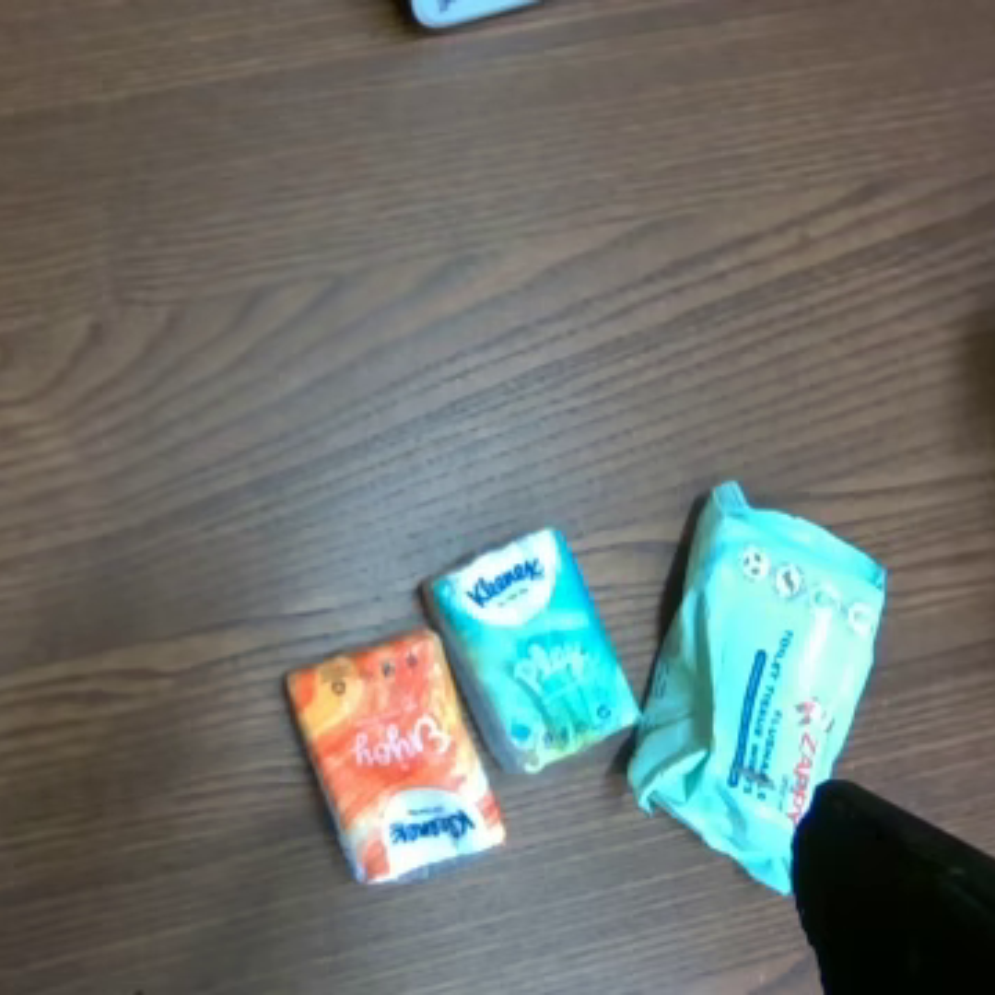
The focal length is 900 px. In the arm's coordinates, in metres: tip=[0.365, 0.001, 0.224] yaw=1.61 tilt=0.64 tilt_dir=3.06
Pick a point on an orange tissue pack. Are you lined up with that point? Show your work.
Orange tissue pack: at (377, 703)
Where the gripper would land if it went straight down: (317, 710)
Error right in the image ≈ 0.019 m
Error up in the image ≈ 0.003 m
Image right, in the arm's axes = (cos(yaw), sin(yaw)) = (cos(1.61), sin(1.61)) = (-0.039, 0.999)
Image up, in the arm's axes = (-sin(yaw), cos(yaw)) = (-0.999, -0.039)
Move = error right × image right + error up × image up = 0.019 × (-0.039, 0.999) + 0.003 × (-0.999, -0.039) = (-0.004, 0.019) m
Goal = tip + move = (0.365, 0.001) + (-0.004, 0.019) = (0.361, 0.020) m
Length of the move = √((-0.004)² + 0.019²) = 0.019 m
Lined up (within 0.02 m)? 0.019 < 0.02, so yes
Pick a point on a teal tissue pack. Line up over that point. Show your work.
Teal tissue pack: at (512, 606)
Where the gripper would land if it went straight down: (317, 710)
Error right in the image ≈ 0.065 m
Error up in the image ≈ 0.034 m
Image right, in the arm's axes = (cos(yaw), sin(yaw)) = (cos(1.61), sin(1.61)) = (-0.039, 0.999)
Image up, in the arm's axes = (-sin(yaw), cos(yaw)) = (-0.999, -0.039)
Move = error right × image right + error up × image up = 0.065 × (-0.039, 0.999) + 0.034 × (-0.999, -0.039) = (-0.037, 0.064) m
Goal = tip + move = (0.365, 0.001) + (-0.037, 0.064) = (0.328, 0.065) m
Length of the move = √((-0.037)² + 0.064²) = 0.074 m
Already lined up (within 0.02 m)? 0.074 ≥ 0.02, so no
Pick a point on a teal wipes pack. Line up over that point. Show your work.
Teal wipes pack: at (764, 661)
Where the gripper would land if it went straight down: (317, 710)
Error right in the image ≈ 0.157 m
Error up in the image ≈ 0.017 m
Image right, in the arm's axes = (cos(yaw), sin(yaw)) = (cos(1.61), sin(1.61)) = (-0.039, 0.999)
Image up, in the arm's axes = (-sin(yaw), cos(yaw)) = (-0.999, -0.039)
Move = error right × image right + error up × image up = 0.157 × (-0.039, 0.999) + 0.017 × (-0.999, -0.039) = (-0.023, 0.156) m
Goal = tip + move = (0.365, 0.001) + (-0.023, 0.156) = (0.342, 0.157) m
Length of the move = √((-0.023)² + 0.156²) = 0.158 m
Already lined up (within 0.02 m)? 0.158 ≥ 0.02, so no
